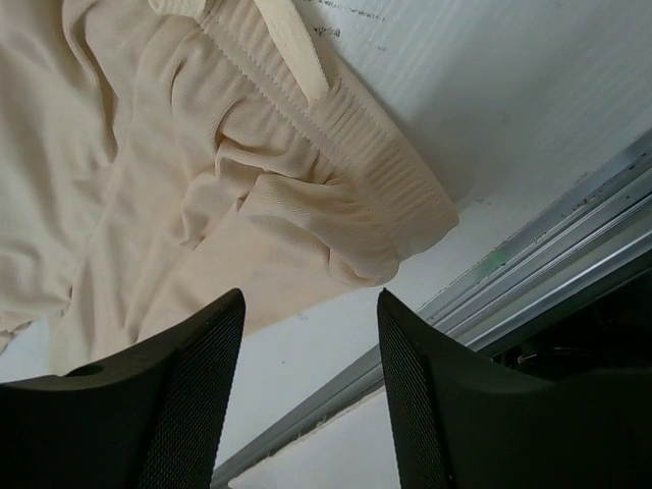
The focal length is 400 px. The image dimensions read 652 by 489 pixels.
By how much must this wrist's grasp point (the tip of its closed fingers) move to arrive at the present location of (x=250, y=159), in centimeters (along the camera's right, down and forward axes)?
(-2.6, -5.5, 1.8)

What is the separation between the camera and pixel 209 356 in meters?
0.101

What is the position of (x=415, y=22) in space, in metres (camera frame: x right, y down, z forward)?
(0.032, -0.083, 0.144)

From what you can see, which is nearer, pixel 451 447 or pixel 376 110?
pixel 451 447

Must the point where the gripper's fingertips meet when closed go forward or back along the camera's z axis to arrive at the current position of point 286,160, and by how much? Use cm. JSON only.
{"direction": "forward", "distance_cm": 2.1}

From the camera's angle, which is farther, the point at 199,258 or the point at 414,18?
the point at 199,258

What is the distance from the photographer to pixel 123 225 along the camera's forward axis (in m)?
0.239

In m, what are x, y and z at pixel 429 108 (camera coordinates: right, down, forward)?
(0.043, -0.059, 0.164)

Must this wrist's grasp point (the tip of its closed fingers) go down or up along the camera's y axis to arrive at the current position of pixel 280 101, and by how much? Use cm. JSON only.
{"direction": "up", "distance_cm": 7.8}

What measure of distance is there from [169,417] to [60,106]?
0.179 metres

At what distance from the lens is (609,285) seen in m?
0.201

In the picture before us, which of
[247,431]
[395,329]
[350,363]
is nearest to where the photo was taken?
[395,329]

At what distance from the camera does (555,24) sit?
136mm

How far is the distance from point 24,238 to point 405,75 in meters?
0.264

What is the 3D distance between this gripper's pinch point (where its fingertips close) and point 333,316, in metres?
0.124

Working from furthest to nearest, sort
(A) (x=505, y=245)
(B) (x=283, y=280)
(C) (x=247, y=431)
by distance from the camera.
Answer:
(C) (x=247, y=431) → (B) (x=283, y=280) → (A) (x=505, y=245)

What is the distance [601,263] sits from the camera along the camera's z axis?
19.9 centimetres

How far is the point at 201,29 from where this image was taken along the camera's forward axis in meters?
0.146

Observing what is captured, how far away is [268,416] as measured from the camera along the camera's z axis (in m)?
0.402

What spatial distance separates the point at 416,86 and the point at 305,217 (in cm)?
6.9

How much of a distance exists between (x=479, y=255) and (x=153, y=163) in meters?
0.178

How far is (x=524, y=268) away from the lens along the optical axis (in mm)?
217

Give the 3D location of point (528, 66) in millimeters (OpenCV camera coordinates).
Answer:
(75, -68, 146)

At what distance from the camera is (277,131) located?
168 millimetres

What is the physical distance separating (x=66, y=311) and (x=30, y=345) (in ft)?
0.410

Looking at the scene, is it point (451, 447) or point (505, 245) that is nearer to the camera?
point (451, 447)

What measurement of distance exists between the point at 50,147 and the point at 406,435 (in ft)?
0.717
